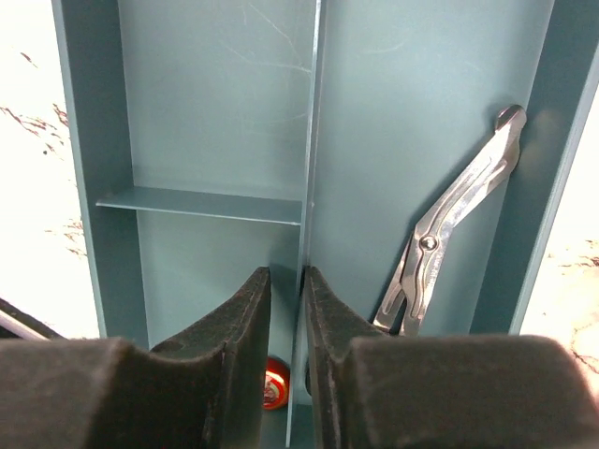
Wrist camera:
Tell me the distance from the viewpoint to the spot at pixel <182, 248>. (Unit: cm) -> Roughly 15.9 centimeters.
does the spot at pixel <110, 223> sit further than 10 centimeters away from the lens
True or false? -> True.
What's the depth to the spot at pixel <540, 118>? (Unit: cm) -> Roughly 12.0 centimeters.
